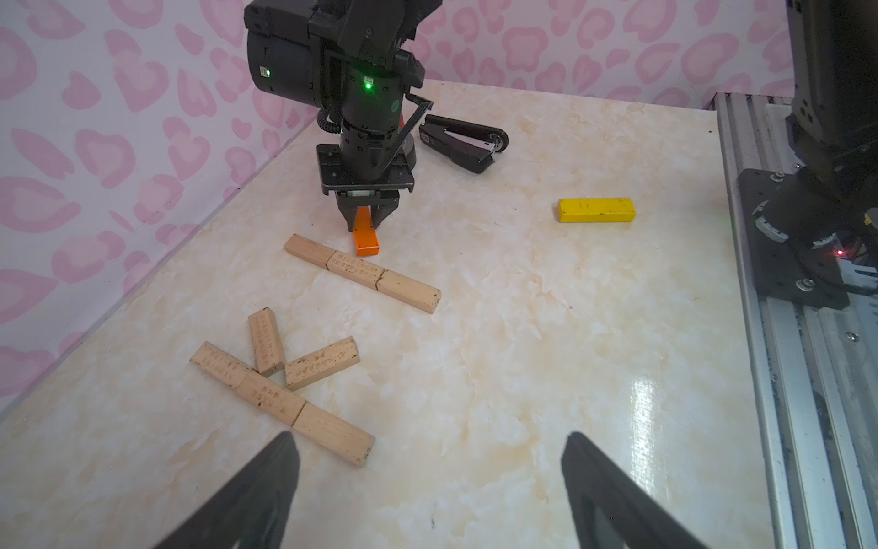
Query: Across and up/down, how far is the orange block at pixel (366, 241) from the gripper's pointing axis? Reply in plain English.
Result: You'd move 82mm to the left and 59mm down.
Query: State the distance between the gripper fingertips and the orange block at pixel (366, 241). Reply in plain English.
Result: 327mm, roughly.
